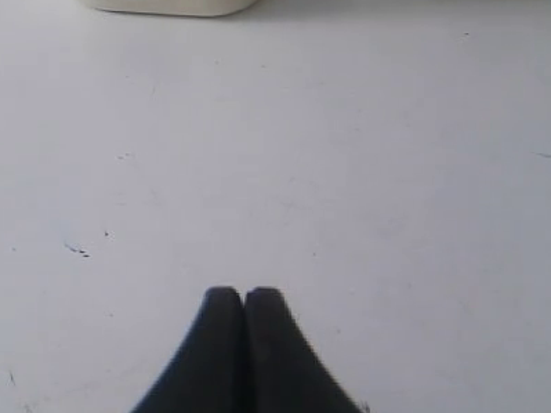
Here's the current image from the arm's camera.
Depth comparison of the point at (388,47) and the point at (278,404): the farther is the point at (388,47).
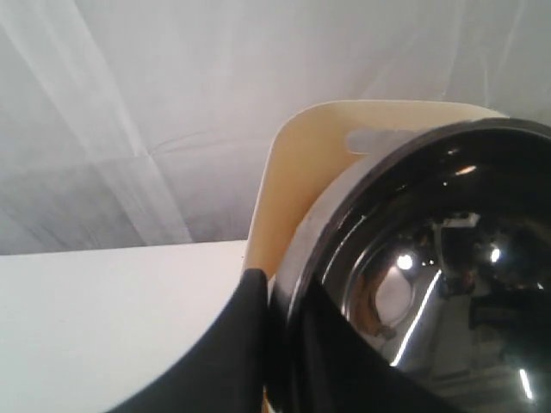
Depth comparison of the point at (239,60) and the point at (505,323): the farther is the point at (239,60).
